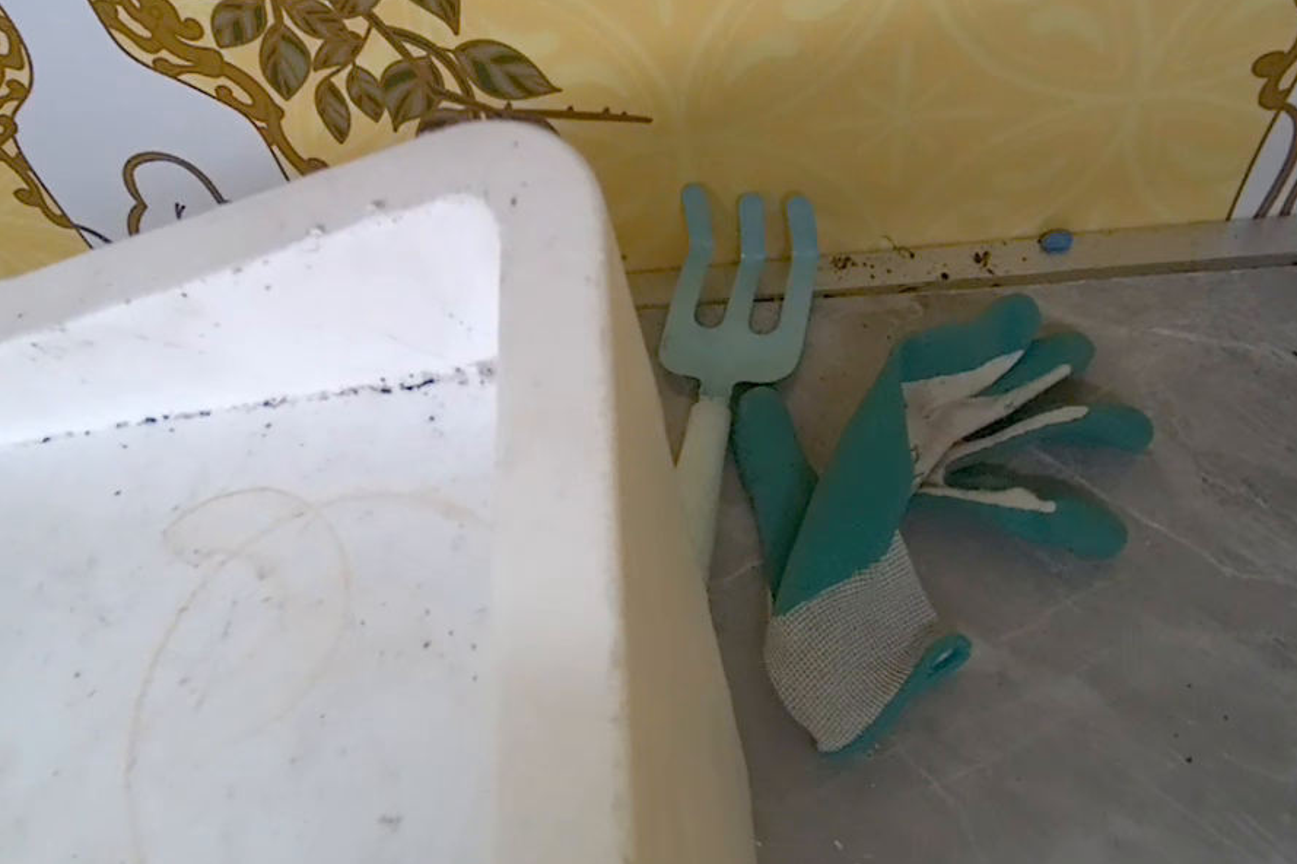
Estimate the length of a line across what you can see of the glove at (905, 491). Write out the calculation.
Real size ≈ 15.4 cm
Edge pixels: (773, 595), (1091, 345)
Size in pixels = √((1091 − 773)² + (595 − 345)²) = 405 px
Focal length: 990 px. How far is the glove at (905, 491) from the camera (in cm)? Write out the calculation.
Depth = focal length × real size / size in pixels = 990 × 15.4 / 405 = 37.6 cm
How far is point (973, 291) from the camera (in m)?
0.432
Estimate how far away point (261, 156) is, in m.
0.459
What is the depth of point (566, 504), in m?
0.120
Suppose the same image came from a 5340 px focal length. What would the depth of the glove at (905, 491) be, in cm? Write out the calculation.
Depth = focal length × real size / size in pixels = 5340 × 15.4 / 405 = 203.1 cm
